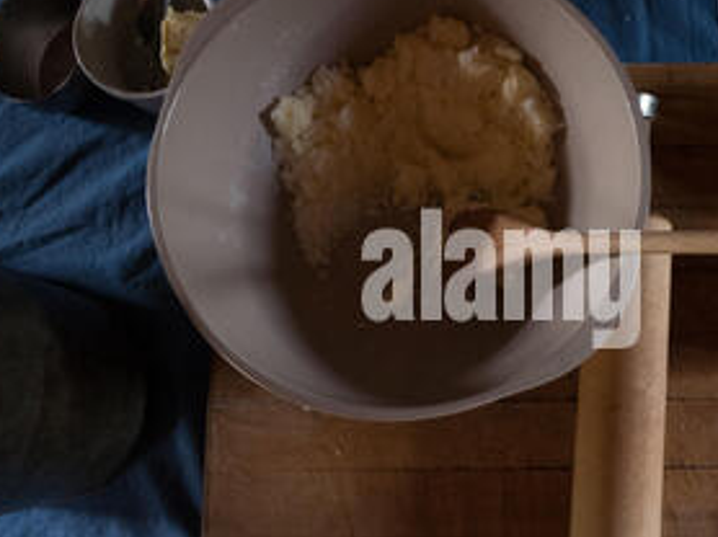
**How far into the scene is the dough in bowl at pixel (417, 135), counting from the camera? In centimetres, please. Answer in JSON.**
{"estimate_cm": 56.2}

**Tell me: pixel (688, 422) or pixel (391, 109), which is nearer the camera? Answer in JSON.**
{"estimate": "pixel (391, 109)"}

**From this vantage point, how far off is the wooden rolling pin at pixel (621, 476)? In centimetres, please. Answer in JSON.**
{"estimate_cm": 59.7}

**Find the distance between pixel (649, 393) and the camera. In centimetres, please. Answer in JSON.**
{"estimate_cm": 60.0}

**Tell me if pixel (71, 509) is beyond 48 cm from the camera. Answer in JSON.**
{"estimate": true}

